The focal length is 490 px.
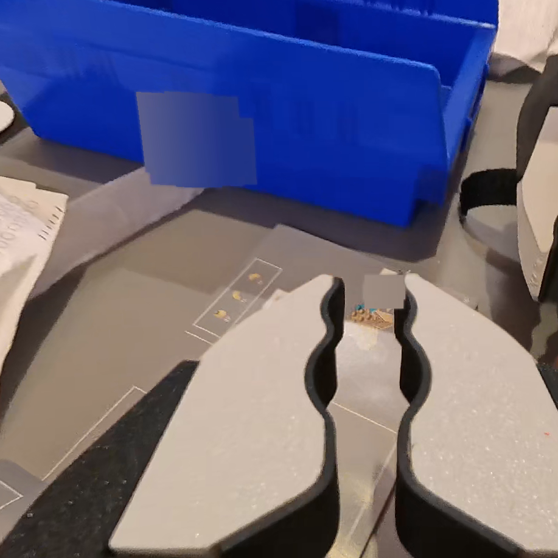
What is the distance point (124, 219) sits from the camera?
0.300 m

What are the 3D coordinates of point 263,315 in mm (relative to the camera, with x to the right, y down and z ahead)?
(-2, 9, 110)

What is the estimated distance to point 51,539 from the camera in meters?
0.067

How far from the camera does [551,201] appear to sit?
0.655 feet

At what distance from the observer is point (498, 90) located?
40.7 cm

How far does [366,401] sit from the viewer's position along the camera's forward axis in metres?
0.215

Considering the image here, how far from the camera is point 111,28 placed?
0.279 m

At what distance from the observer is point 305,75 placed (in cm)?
24.7

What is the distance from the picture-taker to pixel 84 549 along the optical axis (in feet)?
0.215

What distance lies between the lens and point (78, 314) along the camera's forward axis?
0.270 m
